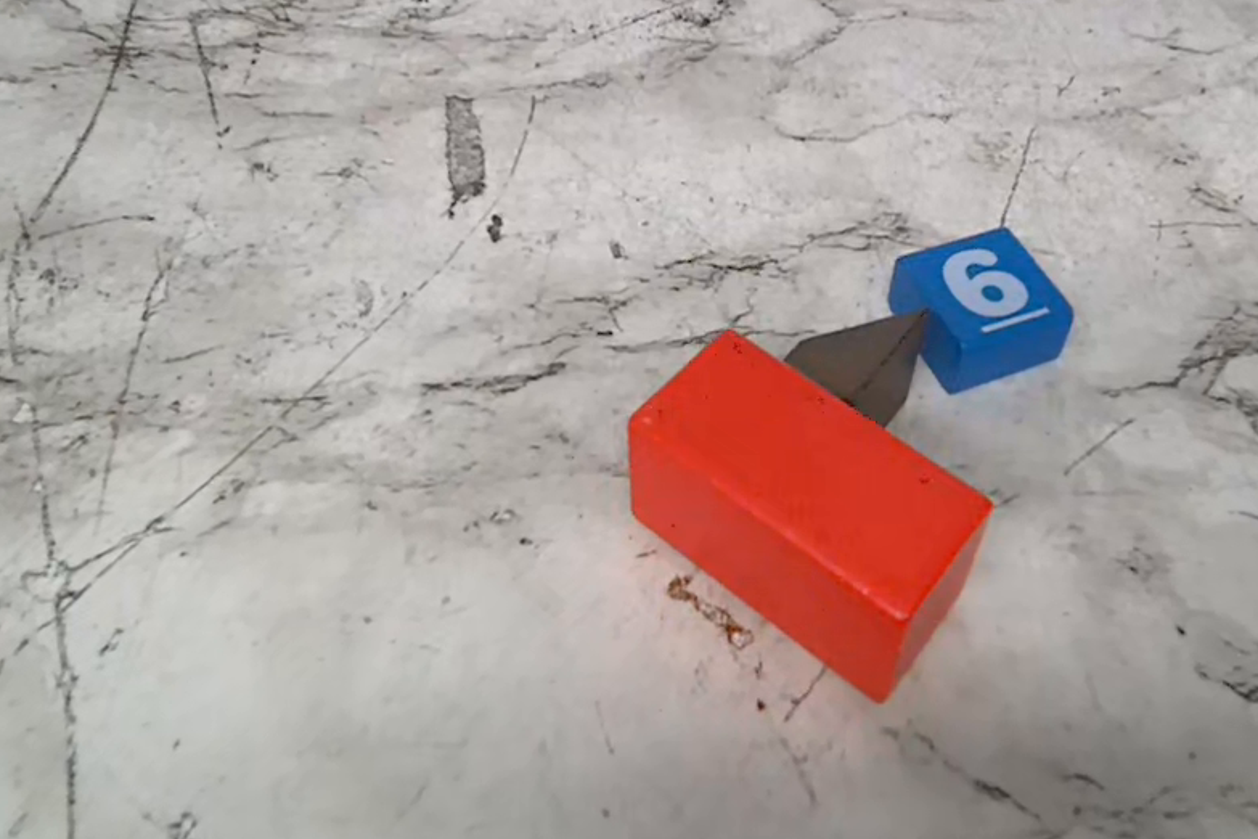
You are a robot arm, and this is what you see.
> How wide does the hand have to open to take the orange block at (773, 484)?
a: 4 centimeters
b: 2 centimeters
a
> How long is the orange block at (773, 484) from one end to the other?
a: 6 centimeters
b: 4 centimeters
a
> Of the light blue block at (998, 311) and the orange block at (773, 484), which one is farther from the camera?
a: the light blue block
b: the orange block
a
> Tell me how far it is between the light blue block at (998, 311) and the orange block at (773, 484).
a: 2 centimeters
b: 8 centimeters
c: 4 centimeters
b
